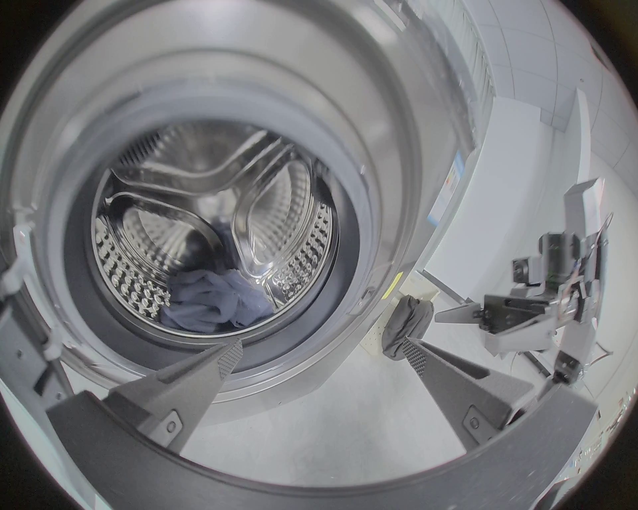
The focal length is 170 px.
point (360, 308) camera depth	11 in
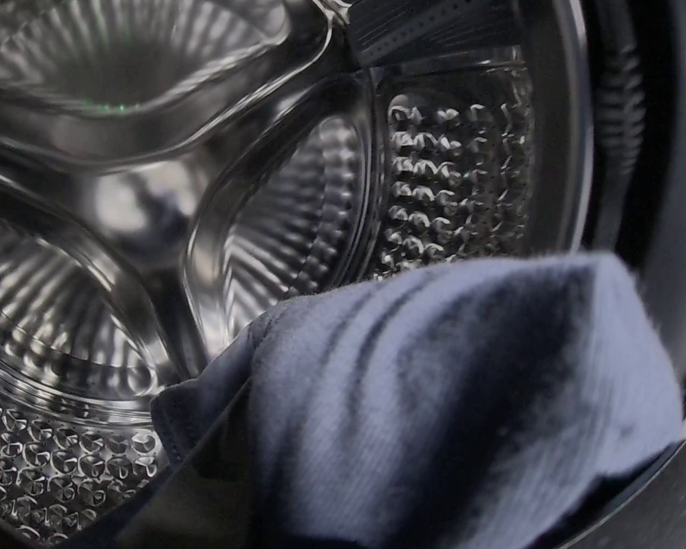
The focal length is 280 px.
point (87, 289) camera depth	7 in
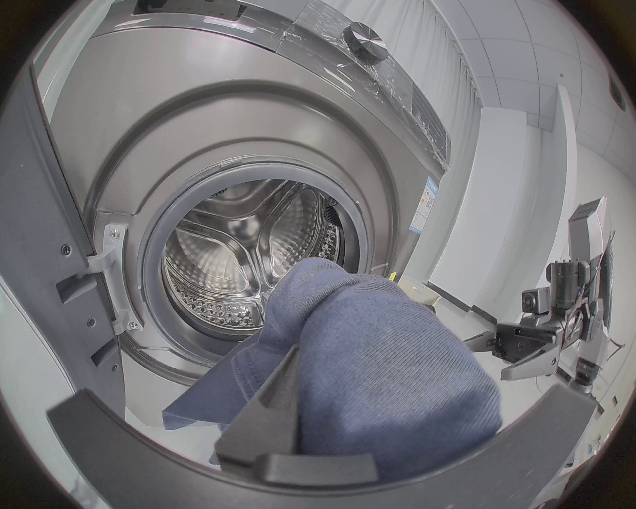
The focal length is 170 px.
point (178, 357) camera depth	7 in
